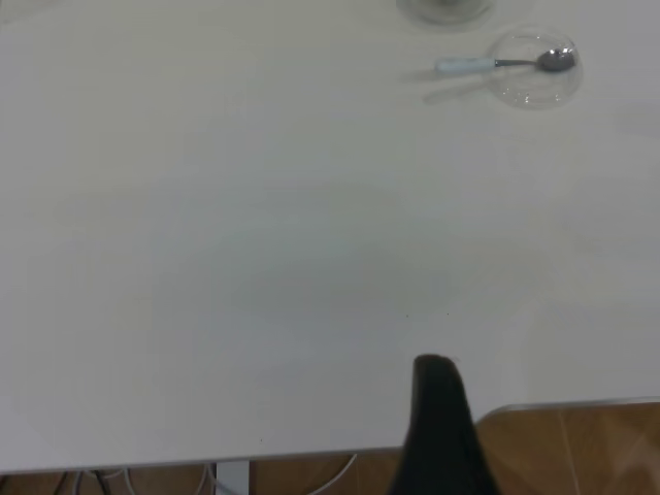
- distance from the wooden floor seen at (578,448) to the spoon seen at (495,64) (centimetres): 90.1
- the surface at (265,263) depth (from camera) (centimetres): 51.0
- estimated depth of the spoon seen at (495,64) (centimetres): 58.8
- the wooden floor seen at (578,448) depth (centimetres): 122.8
- measured distance the surface at (354,193) to the surface at (201,133) (centimetres): 15.0
